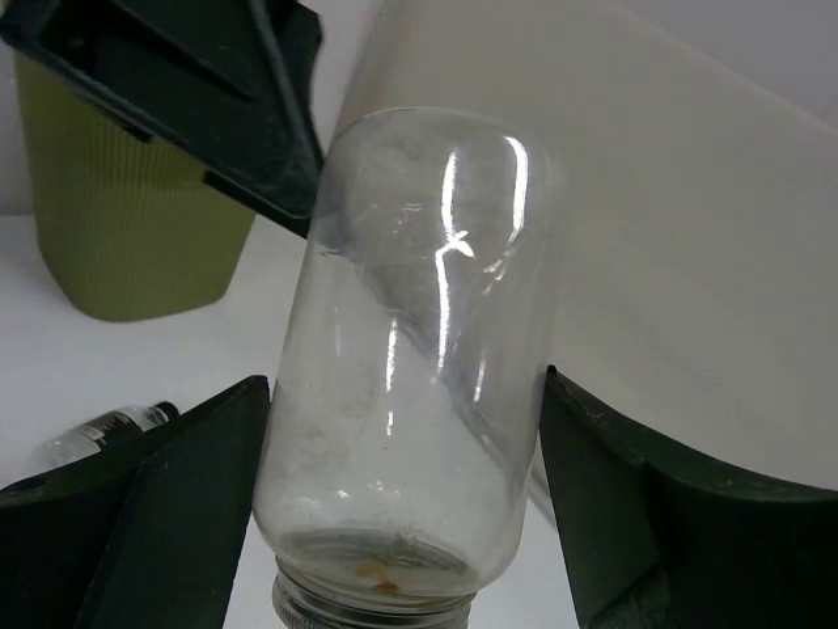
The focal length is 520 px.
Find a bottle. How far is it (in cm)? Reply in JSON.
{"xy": [390, 503], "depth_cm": 10.6}
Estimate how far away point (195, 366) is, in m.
0.610
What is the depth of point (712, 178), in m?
0.536
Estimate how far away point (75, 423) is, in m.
0.501
